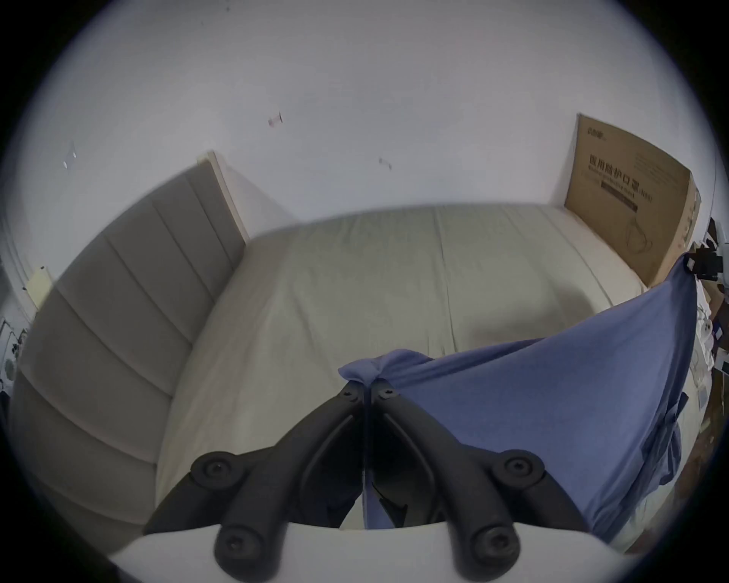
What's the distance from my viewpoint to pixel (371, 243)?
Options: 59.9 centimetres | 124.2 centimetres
59.9 centimetres
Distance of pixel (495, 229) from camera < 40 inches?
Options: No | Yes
Yes
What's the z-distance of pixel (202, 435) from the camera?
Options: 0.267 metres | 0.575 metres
0.267 metres
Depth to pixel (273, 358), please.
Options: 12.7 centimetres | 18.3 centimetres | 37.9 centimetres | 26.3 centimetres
37.9 centimetres
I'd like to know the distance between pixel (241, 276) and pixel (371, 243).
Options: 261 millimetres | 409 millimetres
409 millimetres
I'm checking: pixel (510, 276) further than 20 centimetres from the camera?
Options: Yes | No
Yes
